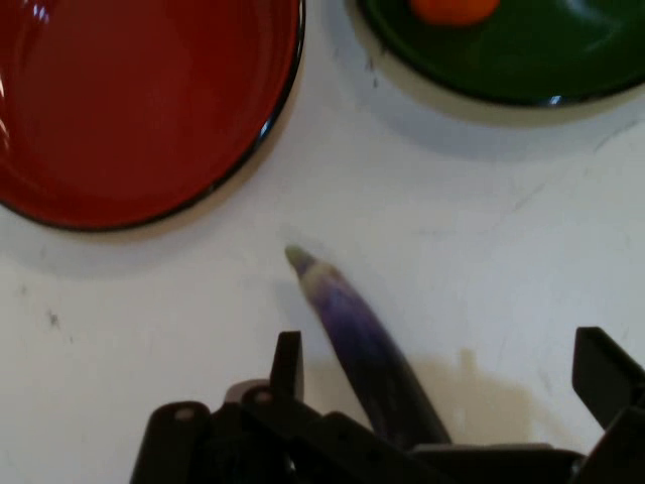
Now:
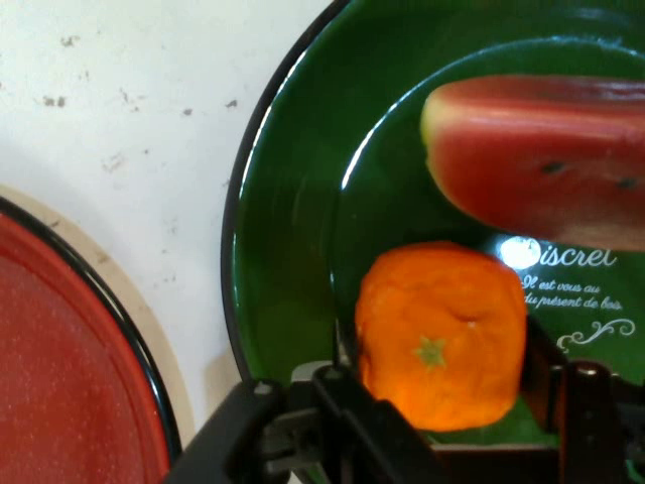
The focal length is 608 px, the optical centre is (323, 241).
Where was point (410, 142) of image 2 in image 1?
out of view
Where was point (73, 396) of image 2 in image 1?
[235, 20]
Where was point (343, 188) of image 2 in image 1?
out of view
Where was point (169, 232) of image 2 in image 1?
out of view
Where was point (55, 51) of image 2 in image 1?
out of view
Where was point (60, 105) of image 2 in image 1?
out of view
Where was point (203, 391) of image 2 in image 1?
[313, 23]
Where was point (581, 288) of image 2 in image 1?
out of view
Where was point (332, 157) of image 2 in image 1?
out of view
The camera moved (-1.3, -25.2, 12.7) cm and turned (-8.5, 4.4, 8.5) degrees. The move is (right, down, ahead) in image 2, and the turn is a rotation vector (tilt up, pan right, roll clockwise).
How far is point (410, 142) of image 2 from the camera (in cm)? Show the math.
Same point in image 1: out of view, so can't triangulate
Depth by eye ≈ 22.7 cm
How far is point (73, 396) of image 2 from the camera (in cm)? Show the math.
Same point in image 1: (235, 20)
Lens distortion: small
Without the rotation = (235, 20) rotated by (8.5, -4.4, -8.5) degrees = (137, -72)
Shift in y = -72 − 396 = -468 px
Pixels from centre = -72 − 241 = -313 px
Depth = (focal length × move down − pixels from centre × move ahead) / shift = (608 × (-25.2) − (-313) × 12.7) / (-468) = (-15321.6 − (-3975.1)) / (-468) = -11346.5 / (-468) = 24.2 cm
